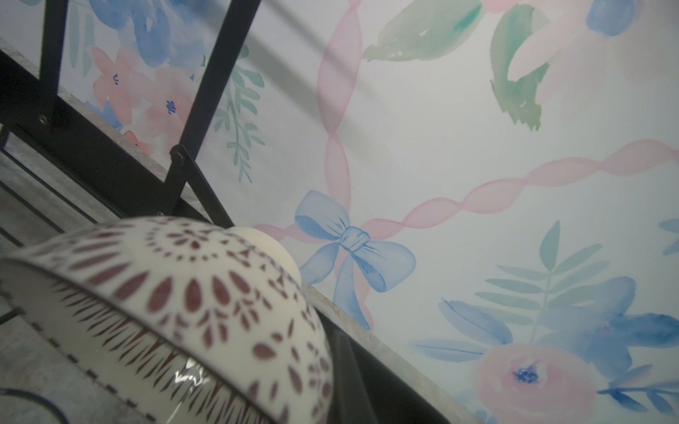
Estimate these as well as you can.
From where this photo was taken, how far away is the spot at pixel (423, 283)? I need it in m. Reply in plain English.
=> The spot at pixel (423, 283) has a depth from the camera of 0.265 meters.
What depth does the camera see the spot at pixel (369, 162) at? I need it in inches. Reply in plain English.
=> From the lens, the spot at pixel (369, 162) is about 9.2 inches away.
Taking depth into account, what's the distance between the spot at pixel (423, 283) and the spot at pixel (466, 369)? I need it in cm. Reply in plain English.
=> The actual distance between the spot at pixel (423, 283) and the spot at pixel (466, 369) is close to 12.5 centimeters.
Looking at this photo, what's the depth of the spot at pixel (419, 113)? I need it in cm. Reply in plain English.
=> Seen from the camera, the spot at pixel (419, 113) lies at a depth of 21.2 centimeters.
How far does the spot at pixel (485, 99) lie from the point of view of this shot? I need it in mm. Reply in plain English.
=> Along the camera's viewing axis, the spot at pixel (485, 99) is 198 millimeters out.
